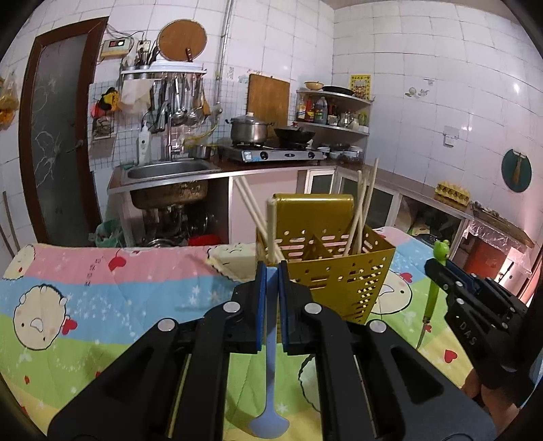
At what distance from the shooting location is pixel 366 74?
62.92 inches

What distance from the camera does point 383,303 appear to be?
28.1 centimetres

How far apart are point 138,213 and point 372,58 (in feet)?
8.287

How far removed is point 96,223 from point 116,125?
69.6cm

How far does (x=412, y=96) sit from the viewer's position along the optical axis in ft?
4.338

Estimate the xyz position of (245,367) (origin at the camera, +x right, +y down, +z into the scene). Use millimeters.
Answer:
(-29, 168, 187)

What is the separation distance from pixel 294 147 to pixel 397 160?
1.001 m

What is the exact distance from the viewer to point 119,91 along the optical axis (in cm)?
83.9

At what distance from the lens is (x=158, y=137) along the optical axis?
1192mm

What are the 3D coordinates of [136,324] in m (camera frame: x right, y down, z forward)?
(-0.176, 0.143, 0.206)

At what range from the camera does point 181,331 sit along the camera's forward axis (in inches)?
2.59

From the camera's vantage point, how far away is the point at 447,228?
110.9 centimetres

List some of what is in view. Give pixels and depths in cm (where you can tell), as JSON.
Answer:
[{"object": "light blue spoon", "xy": [269, 373]}, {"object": "yellow perforated utensil holder", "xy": [334, 267], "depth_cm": 19.0}, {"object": "green frog-headed fork", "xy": [432, 300], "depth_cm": 15.1}, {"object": "pastel cloth", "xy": [101, 291], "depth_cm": 23.4}, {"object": "sink", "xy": [169, 169], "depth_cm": 103.1}, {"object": "pot", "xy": [247, 130], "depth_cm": 120.7}]

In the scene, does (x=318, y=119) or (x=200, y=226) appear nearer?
(x=200, y=226)

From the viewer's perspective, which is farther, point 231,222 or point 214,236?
point 214,236

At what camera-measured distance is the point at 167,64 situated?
0.975 meters

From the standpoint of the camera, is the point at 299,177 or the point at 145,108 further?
the point at 299,177

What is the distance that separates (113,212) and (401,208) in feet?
6.589
